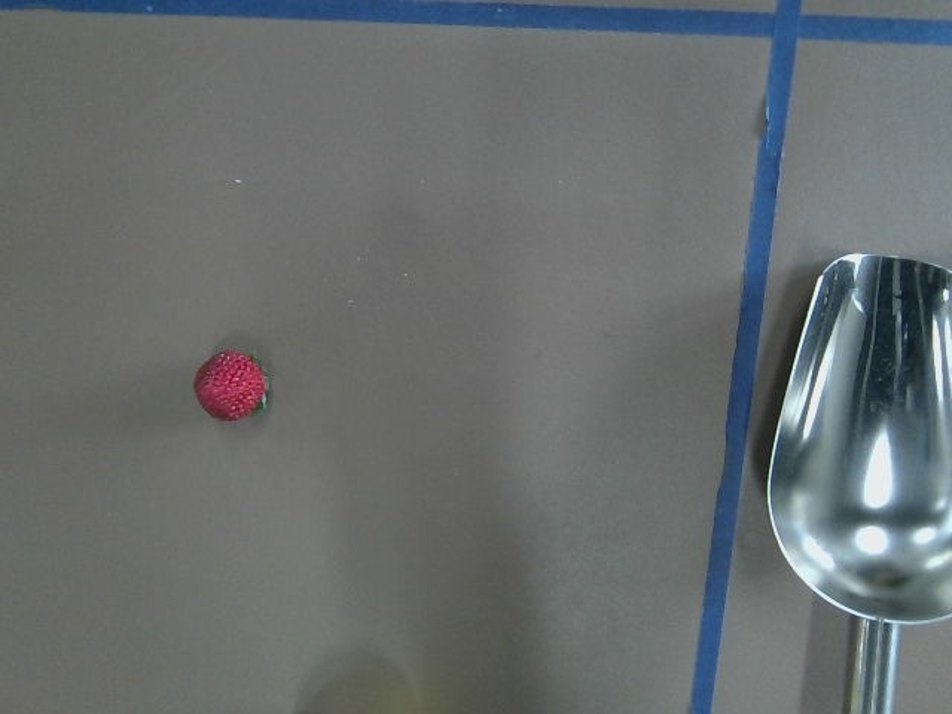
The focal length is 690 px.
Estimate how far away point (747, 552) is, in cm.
31.7
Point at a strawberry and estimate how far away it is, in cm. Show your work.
Location: (231, 387)
Endpoints: (198, 401), (262, 369)
Size in pixels = √((262 − 198)² + (401 − 369)²) = 72 px
Actual size ≈ 3.1 cm
Distance from the camera = focal length × actual size / size in pixels = 690 × 3.1 / 72 = 29.7 cm
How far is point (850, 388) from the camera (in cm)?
29.0
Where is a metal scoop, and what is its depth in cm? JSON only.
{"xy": [878, 446], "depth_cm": 28.8}
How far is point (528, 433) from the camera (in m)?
0.32
